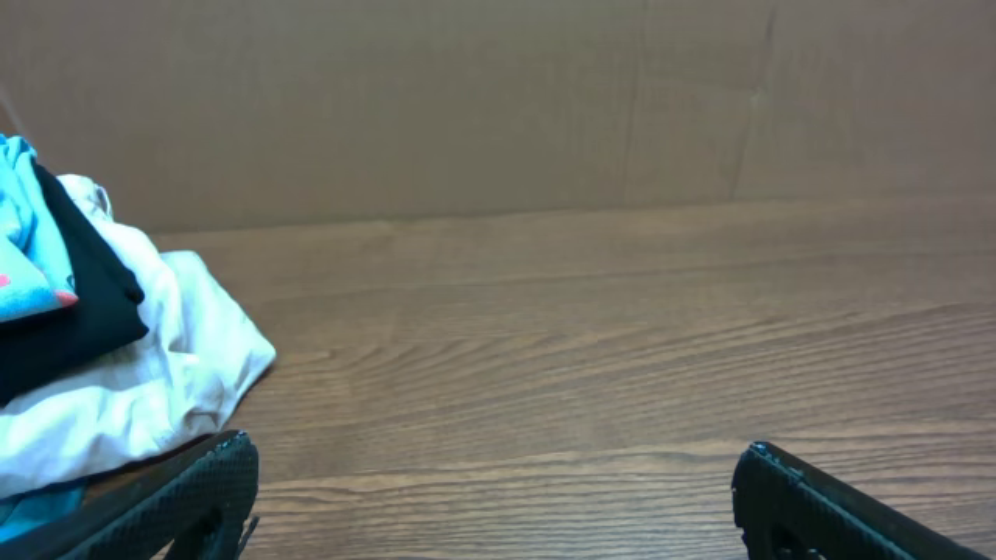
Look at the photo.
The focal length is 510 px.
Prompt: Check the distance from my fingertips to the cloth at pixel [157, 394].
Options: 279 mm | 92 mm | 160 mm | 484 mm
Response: 279 mm

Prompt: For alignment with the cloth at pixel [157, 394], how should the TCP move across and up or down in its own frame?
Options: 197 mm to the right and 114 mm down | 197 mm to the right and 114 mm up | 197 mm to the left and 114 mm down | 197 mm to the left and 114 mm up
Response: 197 mm to the left and 114 mm down

